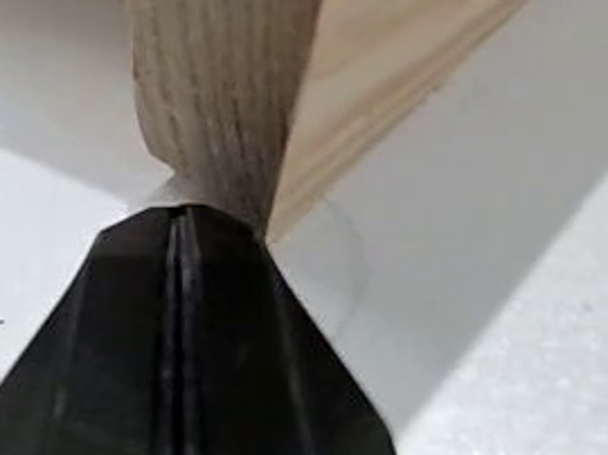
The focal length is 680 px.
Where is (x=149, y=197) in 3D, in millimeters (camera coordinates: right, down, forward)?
(-25, -5, 106)

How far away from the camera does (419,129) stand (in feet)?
0.39

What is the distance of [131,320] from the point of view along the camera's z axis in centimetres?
6.5

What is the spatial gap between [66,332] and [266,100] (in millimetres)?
35

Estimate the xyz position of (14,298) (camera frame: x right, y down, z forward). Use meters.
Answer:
(-0.042, 0.010, 0.094)

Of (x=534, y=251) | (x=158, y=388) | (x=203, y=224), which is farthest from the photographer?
(x=534, y=251)

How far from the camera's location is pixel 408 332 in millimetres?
96

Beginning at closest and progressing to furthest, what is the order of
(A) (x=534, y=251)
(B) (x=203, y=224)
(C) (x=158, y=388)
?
(C) (x=158, y=388) < (B) (x=203, y=224) < (A) (x=534, y=251)

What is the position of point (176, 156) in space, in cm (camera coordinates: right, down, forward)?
(-1.8, -1.0, 9.3)

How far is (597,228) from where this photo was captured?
0.11 meters

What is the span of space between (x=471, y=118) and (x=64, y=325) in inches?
3.24

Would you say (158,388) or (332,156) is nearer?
(158,388)

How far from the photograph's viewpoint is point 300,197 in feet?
0.31

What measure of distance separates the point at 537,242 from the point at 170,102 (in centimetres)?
5.8

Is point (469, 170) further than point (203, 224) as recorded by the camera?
Yes

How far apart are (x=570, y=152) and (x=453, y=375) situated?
4.7 cm

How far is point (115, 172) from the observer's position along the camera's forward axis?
0.357ft

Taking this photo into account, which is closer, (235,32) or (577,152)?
(235,32)

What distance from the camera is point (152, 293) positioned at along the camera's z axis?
68 millimetres

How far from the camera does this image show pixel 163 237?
0.08 m

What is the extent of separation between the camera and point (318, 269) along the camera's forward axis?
10.1 cm

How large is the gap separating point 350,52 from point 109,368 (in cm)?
4.5
